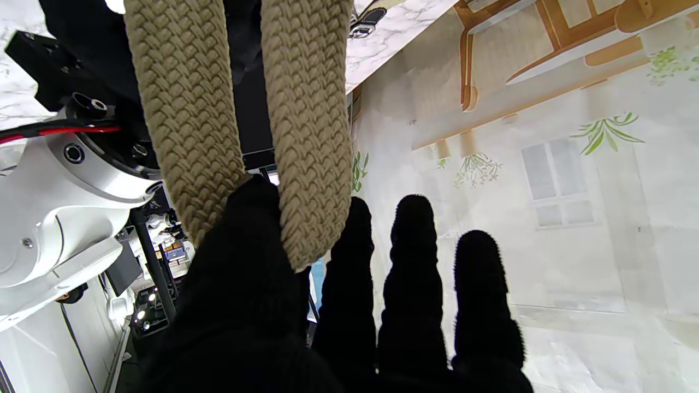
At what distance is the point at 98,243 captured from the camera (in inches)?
9.30

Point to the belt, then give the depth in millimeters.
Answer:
(308, 125), 90 millimeters

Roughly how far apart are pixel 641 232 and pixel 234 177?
1.920 feet

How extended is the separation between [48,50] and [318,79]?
0.219m

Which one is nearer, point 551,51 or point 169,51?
point 169,51

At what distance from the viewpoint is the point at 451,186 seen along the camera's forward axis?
2.124 ft

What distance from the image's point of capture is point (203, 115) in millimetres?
96

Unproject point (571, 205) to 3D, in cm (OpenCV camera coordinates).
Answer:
(37.8, -0.6, 49.1)

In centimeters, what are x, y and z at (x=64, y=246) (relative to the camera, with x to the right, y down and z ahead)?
(-19.9, 2.7, 21.1)

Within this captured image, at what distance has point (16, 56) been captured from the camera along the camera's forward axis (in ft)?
0.603

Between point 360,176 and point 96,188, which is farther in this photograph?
point 360,176

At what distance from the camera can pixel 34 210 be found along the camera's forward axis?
186 millimetres

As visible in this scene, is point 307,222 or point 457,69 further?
point 457,69

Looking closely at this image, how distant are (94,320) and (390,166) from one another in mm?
4243

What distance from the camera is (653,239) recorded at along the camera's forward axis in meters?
0.426

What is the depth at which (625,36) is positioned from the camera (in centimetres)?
41.8

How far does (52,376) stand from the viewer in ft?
8.371

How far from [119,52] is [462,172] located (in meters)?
0.591
